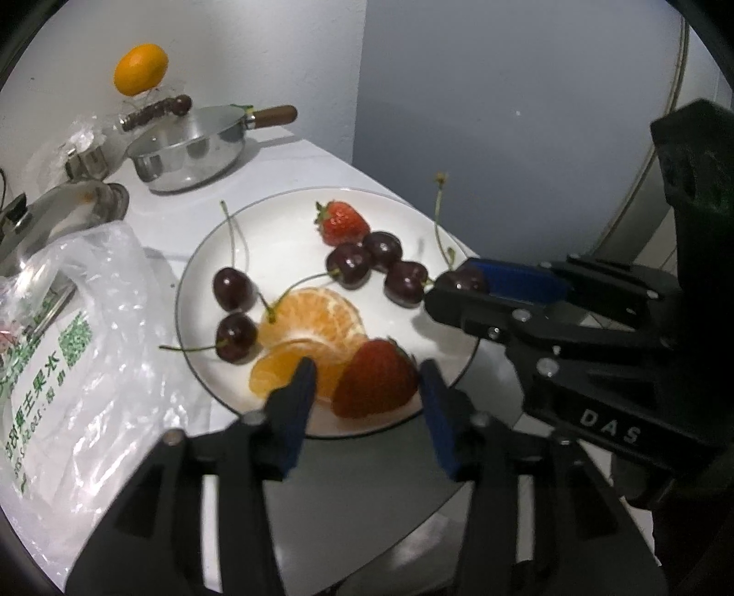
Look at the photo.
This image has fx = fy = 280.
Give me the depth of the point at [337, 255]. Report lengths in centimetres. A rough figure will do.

17 centimetres.

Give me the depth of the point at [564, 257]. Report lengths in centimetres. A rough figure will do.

31 centimetres.

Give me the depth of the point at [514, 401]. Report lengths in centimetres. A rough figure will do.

15 centimetres.

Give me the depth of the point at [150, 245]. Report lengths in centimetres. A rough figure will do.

21 centimetres.

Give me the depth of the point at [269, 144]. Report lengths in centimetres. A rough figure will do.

36 centimetres.

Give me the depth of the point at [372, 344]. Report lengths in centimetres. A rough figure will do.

10 centimetres.

